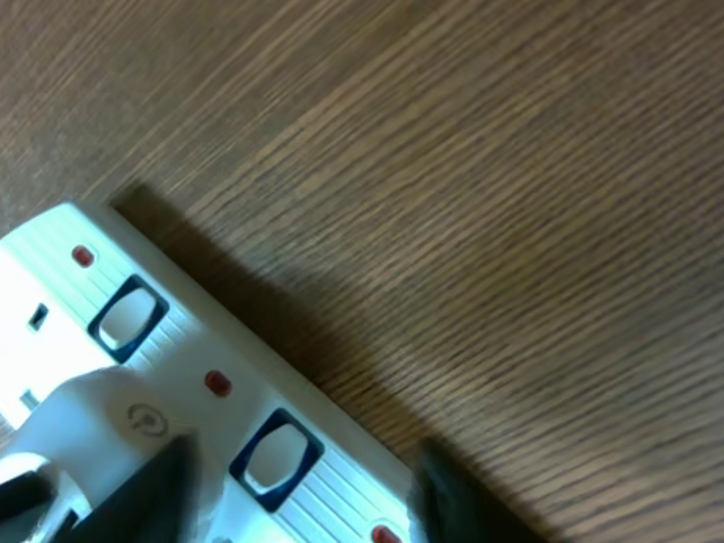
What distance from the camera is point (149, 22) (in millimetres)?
148

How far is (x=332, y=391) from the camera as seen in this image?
0.14 meters

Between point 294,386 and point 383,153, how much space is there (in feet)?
0.21

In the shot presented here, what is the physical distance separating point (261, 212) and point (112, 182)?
0.05 metres

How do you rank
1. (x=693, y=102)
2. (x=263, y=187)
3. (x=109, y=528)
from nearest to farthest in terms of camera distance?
1. (x=109, y=528)
2. (x=693, y=102)
3. (x=263, y=187)

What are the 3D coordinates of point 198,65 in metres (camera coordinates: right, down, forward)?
(-0.048, -0.061, 0.145)

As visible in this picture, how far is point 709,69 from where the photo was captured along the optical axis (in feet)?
0.38

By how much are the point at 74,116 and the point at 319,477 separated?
0.14 m

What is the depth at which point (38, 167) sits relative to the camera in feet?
0.53

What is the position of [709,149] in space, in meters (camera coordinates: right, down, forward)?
(0.073, -0.026, 0.115)

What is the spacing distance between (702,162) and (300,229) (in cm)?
9.3

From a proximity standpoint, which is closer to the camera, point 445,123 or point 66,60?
point 445,123

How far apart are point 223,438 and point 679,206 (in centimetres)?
11.5

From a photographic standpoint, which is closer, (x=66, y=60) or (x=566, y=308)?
(x=566, y=308)

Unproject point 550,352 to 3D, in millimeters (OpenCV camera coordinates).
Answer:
(44, 19, 125)

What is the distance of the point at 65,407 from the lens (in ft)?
0.32

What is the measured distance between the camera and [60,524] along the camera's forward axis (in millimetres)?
87

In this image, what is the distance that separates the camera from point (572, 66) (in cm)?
12.1

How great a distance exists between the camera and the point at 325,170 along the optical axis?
0.449ft

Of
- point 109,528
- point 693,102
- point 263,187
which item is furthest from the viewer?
point 263,187

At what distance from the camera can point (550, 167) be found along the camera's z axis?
123 millimetres

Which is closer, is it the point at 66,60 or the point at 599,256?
the point at 599,256

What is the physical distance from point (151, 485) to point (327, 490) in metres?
0.06
